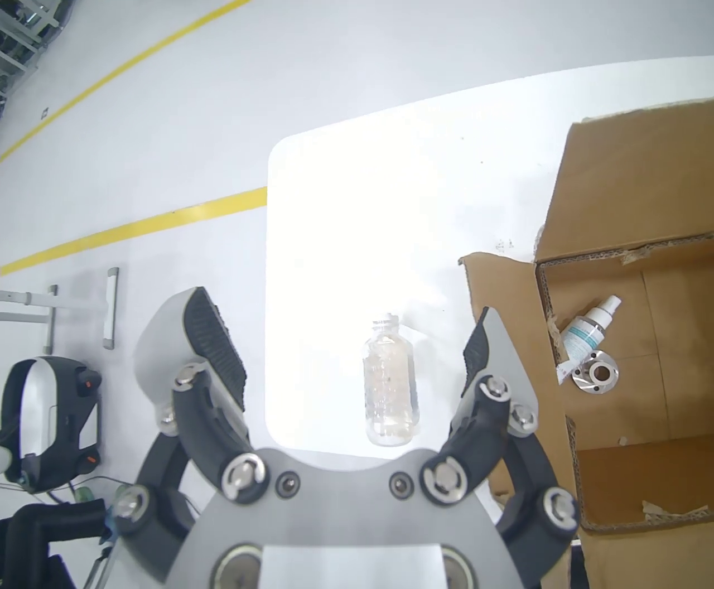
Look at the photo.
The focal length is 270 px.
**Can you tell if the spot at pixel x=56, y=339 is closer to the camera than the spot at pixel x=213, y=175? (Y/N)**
N

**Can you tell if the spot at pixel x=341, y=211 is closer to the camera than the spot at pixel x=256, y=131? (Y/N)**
Y

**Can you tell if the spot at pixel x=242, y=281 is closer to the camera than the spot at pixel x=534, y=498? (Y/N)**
N

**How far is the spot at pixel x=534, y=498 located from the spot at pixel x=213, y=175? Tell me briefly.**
That's roughly 1632 mm.

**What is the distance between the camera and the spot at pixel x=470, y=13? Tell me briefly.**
1082 mm, roughly.

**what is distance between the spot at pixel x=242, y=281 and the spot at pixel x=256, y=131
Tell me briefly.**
Best guess: 768 mm.

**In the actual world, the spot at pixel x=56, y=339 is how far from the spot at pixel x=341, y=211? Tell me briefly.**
2236 mm

